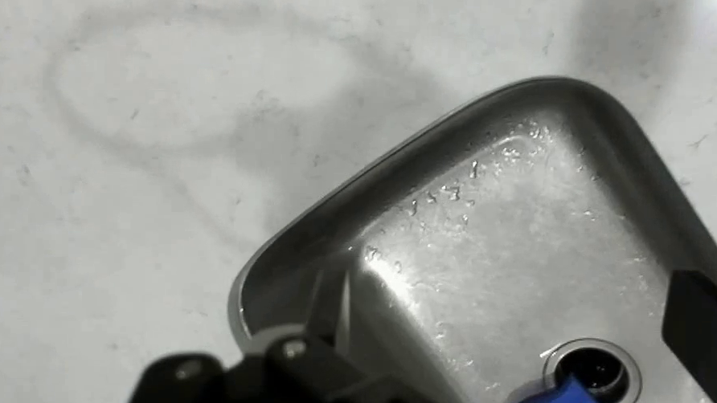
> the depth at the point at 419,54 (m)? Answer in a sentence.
The point at 419,54 sits about 0.461 m away.
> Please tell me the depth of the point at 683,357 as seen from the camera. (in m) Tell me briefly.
Close to 0.146 m.
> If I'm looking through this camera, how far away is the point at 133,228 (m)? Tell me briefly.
Depth: 0.582 m.
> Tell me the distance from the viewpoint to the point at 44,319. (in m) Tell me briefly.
Close to 0.650 m.
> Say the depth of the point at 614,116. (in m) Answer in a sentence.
It's about 0.439 m away.
